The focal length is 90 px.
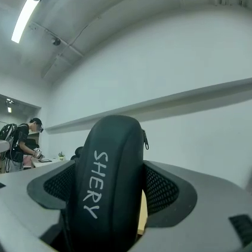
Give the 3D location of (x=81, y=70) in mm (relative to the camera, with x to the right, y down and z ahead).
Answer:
(-878, -1144, 1478)

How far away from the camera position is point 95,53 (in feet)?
4.525

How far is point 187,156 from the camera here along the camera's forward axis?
2.489ft

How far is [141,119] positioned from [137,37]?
4.089 ft

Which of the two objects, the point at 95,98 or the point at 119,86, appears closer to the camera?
the point at 119,86

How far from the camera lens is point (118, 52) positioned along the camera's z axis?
111.6 cm

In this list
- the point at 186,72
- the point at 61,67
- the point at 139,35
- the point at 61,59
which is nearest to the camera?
the point at 186,72

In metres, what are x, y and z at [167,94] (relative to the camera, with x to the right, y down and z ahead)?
(0.378, -0.276, 0.762)

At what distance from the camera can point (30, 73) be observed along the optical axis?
4.978ft

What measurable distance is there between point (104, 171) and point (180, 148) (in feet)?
2.961

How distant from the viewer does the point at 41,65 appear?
1.569 m

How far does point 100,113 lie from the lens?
41.69 inches

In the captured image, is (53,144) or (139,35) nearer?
(139,35)

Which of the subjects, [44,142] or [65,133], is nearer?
[65,133]

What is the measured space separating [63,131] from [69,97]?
76.1 centimetres

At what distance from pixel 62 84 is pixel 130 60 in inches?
74.45

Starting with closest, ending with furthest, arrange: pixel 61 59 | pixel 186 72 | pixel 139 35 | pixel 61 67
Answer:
pixel 186 72 < pixel 139 35 < pixel 61 59 < pixel 61 67

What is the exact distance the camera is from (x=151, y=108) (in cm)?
96.8

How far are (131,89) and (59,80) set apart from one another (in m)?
2.418

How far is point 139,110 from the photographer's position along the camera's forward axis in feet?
3.360

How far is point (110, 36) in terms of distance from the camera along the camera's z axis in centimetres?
128.0

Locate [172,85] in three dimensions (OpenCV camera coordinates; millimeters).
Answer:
(433, -354, 751)

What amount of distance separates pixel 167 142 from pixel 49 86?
3.453 m
